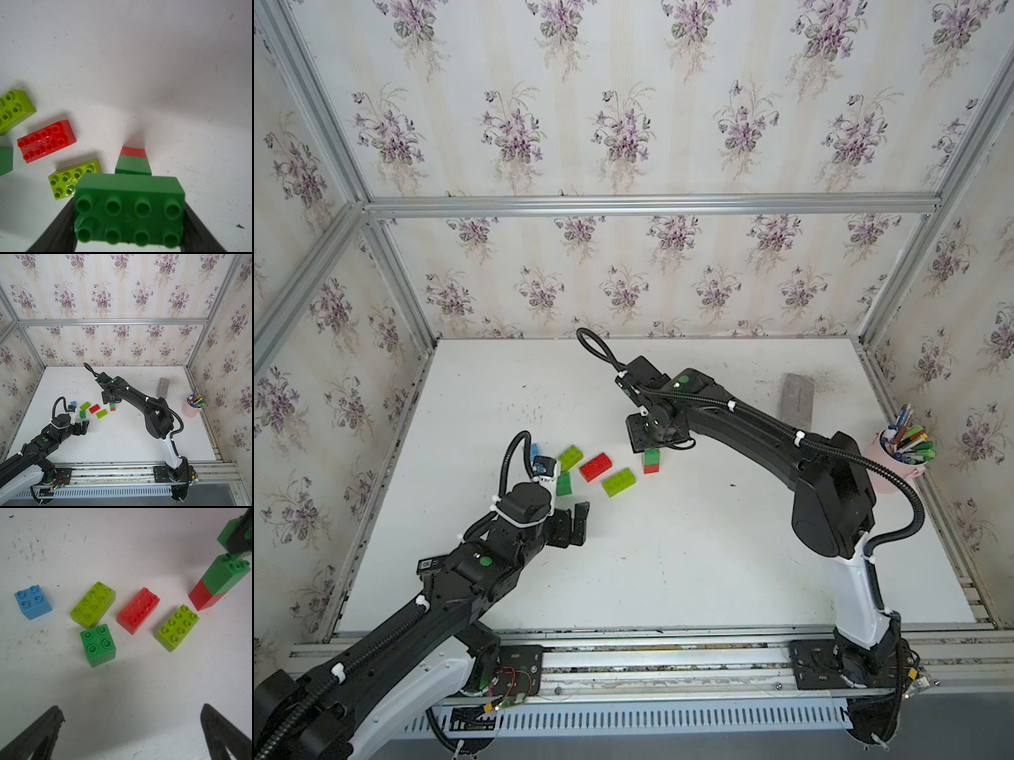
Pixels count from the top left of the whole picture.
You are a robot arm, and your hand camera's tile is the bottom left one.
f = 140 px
Report fingertip-to-blue square brick near (x=32, y=601) range. Tell me briefly. -> 178 mm away.
Along the hand's own axes, what displacement gets it to the loose green square brick near (x=98, y=645)? Answer in a sentence. -> The fingertips need to go 36 mm to the left, 7 mm up and 67 mm forward.
what sideways move puts the gripper in line with the red oblong brick near (x=138, y=610)? Tell me briefly. -> Should be 9 mm to the right.
What is the distance that the fingertips are from the lime oblong brick near (x=176, y=627)? Tell me briefly. -> Approximately 131 mm.
